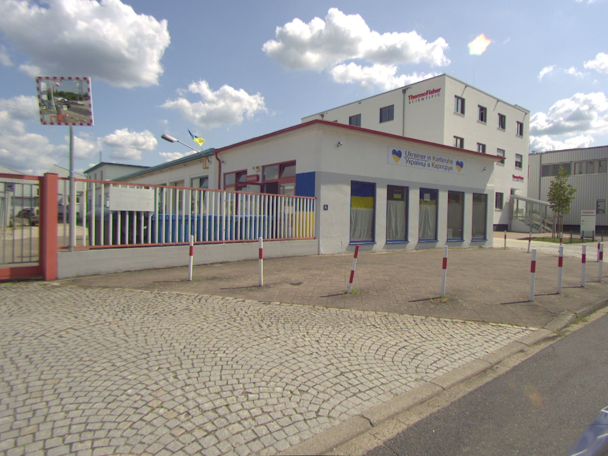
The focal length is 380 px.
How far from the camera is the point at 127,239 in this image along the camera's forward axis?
862 centimetres

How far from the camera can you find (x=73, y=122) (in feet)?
24.6

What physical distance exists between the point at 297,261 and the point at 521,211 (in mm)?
37784

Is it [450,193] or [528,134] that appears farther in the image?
[528,134]

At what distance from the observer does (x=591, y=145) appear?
4591 centimetres

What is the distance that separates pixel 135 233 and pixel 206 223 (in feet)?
6.70

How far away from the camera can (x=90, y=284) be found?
7379mm

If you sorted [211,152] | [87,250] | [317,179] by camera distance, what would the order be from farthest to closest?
1. [211,152]
2. [317,179]
3. [87,250]

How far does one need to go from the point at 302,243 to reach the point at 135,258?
5.57 m

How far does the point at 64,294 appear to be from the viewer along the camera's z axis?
21.0 feet

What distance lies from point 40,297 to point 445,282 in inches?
301

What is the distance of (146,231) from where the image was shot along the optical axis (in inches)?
365

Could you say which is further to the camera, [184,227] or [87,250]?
[184,227]

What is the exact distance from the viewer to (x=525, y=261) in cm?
1263

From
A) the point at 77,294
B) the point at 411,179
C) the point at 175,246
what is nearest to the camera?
the point at 77,294

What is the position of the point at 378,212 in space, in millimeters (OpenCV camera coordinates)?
(2960, -596, 14947)

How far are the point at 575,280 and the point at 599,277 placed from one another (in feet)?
3.71

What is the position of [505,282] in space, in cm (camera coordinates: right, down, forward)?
(451, 117, 836)

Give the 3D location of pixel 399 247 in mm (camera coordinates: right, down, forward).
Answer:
(3995, 768, 15651)

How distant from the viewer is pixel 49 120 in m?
7.59

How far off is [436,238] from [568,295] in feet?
32.7

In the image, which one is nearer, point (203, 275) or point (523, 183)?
point (203, 275)

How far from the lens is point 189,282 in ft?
24.9
